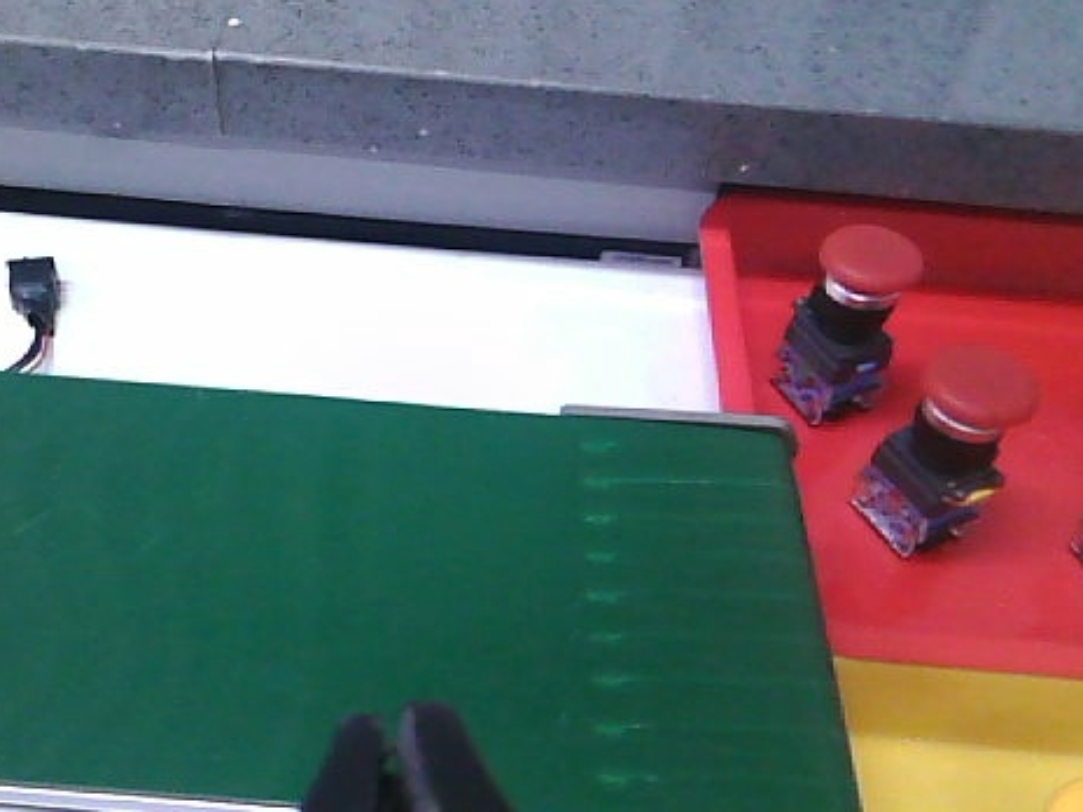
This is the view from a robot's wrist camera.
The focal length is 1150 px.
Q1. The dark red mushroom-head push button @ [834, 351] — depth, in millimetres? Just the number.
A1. 454

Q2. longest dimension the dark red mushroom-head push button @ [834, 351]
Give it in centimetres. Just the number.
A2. 8.2

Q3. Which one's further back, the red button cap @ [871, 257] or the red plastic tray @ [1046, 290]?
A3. red plastic tray

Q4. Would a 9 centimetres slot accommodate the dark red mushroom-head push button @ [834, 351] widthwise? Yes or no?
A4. yes

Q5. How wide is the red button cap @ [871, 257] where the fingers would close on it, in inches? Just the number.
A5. 1.5

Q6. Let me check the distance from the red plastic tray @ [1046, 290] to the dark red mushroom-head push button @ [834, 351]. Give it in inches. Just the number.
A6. 5.9

